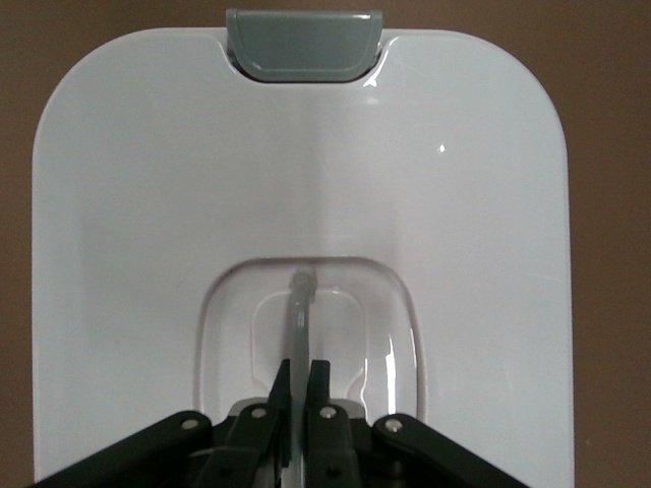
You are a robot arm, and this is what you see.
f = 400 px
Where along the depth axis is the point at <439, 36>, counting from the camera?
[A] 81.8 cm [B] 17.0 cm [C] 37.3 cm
[B]

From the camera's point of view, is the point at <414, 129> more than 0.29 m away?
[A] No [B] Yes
[A]

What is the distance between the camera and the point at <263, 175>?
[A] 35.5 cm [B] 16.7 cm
[B]

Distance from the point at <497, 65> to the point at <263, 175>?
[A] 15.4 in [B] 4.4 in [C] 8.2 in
[B]

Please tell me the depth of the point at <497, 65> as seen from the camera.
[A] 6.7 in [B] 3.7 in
[A]

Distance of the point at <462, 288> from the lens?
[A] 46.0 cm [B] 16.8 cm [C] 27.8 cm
[B]

